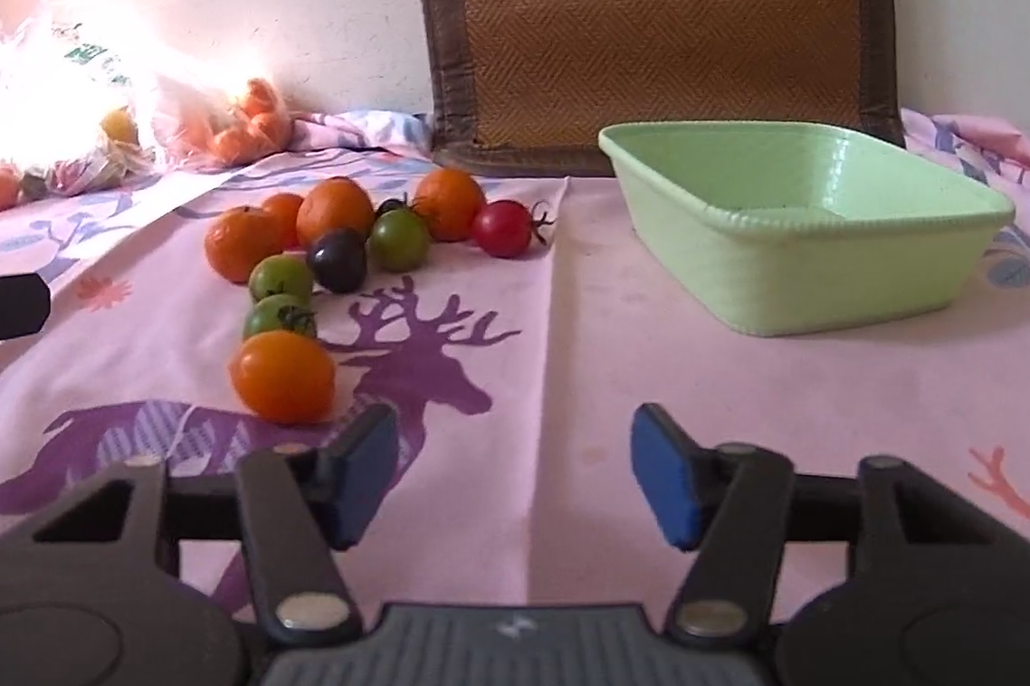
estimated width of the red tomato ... 1.2 inches
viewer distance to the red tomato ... 12.6 inches
